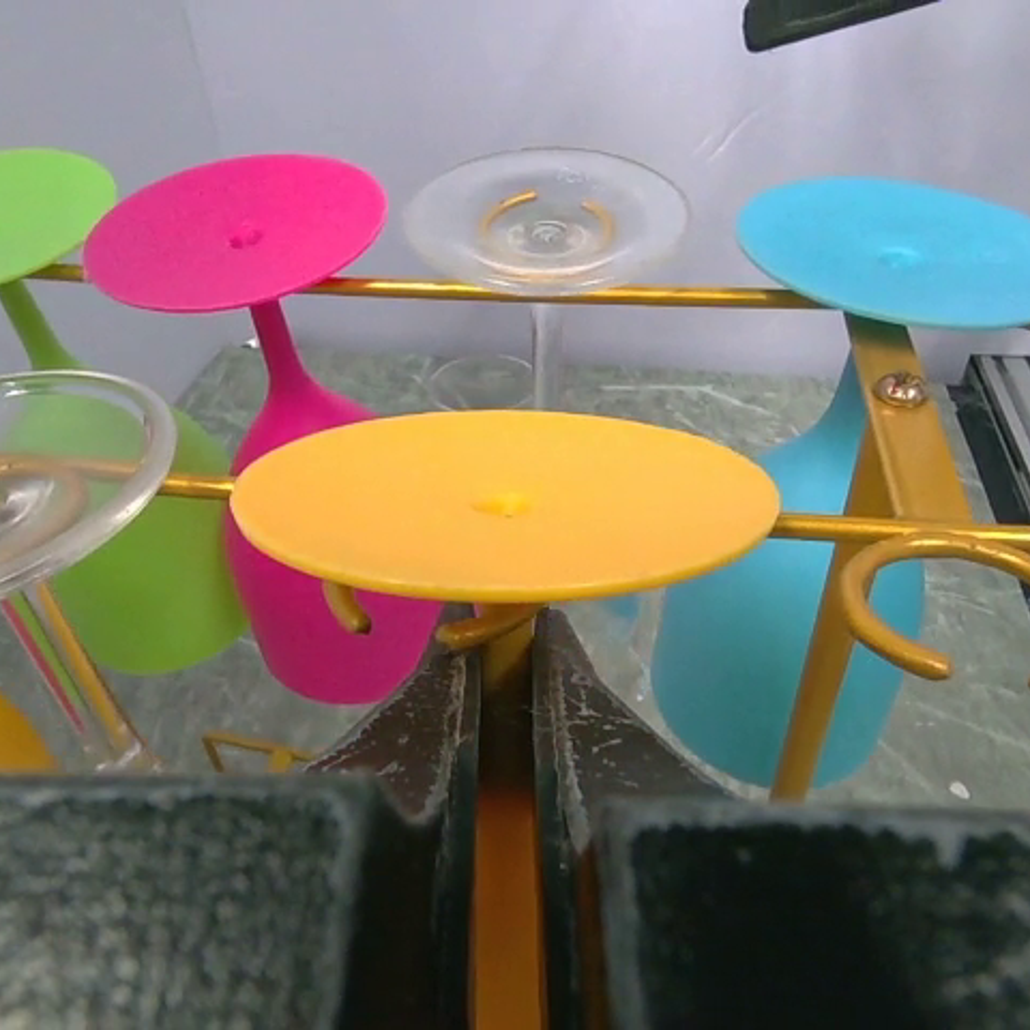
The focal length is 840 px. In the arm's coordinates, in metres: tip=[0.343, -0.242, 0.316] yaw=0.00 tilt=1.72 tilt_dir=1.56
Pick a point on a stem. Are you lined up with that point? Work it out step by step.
Stem: pixel (548, 320)
Spot straight below the gripper: (530, 626)
Offset right in the image: about 0.005 m
Offset up in the image: about 0.096 m
Image right, in the arm's axes = (cos(yaw), sin(yaw)) = (cos(0.00), sin(0.00)) = (1.000, 0.000)
Image up, in the arm's axes = (-sin(yaw), cos(yaw)) = (0.000, 1.000)
Move = offset right * image right + offset up * image up = 0.005 * (1.000, 0.000) + 0.096 * (0.000, 1.000) = (0.005, 0.096) m
Target = tip + move = (0.343, -0.242) + (0.005, 0.096) = (0.348, -0.146) m
Length of the move = sqrt(0.005^2 + 0.096^2) = 0.096 m
Lined up (within 0.02 m)? 0.096 >= 0.02, so no
